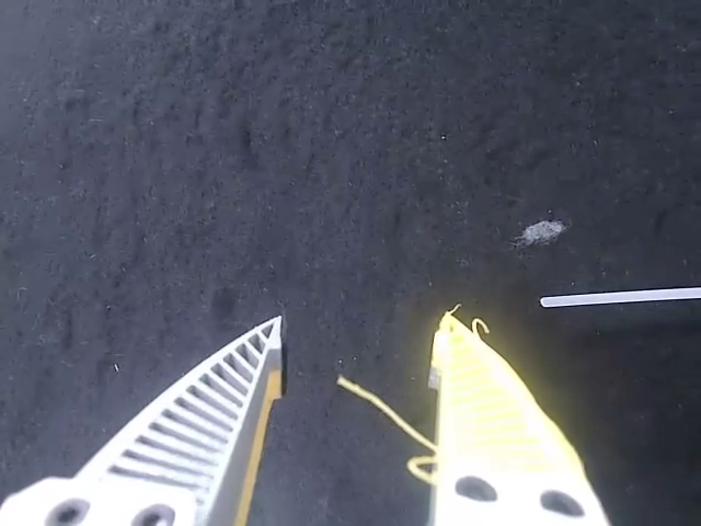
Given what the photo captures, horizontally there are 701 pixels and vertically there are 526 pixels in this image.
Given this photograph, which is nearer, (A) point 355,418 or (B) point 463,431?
(B) point 463,431

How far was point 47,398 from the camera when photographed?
22.7 centimetres

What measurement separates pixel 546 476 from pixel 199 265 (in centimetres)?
17.4

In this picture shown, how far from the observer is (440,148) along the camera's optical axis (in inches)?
7.90

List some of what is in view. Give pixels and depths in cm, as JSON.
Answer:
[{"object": "white tube", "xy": [619, 297], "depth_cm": 16.5}]

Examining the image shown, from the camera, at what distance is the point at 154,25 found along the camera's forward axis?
27.7cm

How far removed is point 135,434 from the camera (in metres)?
0.090

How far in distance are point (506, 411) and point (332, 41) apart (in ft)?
0.634

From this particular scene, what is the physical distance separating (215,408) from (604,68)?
18.3 cm

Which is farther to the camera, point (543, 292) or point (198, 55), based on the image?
point (198, 55)

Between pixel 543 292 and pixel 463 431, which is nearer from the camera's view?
pixel 463 431

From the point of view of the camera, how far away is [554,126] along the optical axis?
18.8 centimetres

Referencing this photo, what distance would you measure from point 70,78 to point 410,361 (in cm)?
25.2

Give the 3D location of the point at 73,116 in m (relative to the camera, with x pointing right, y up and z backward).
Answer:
(-0.146, 0.077, -0.277)

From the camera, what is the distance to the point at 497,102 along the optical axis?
0.651 feet

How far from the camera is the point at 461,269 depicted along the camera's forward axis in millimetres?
184

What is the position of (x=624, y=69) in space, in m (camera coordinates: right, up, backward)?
(0.106, 0.069, -0.185)

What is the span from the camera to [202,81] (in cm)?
25.3
